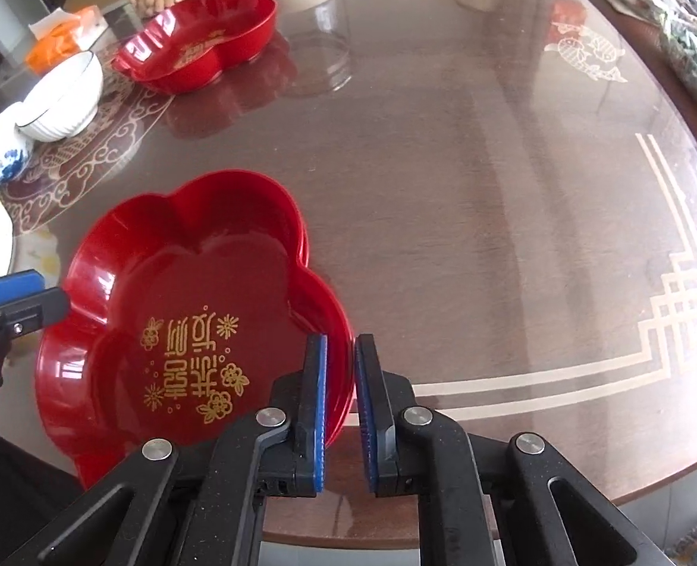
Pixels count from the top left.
the surface at (292, 321) observed depth: 0.173 metres
camera-to-surface at (498, 411) distance: 0.162 metres
lens-to-surface at (213, 49) distance: 0.241 metres
sensor-to-surface at (625, 283) distance: 0.172 metres
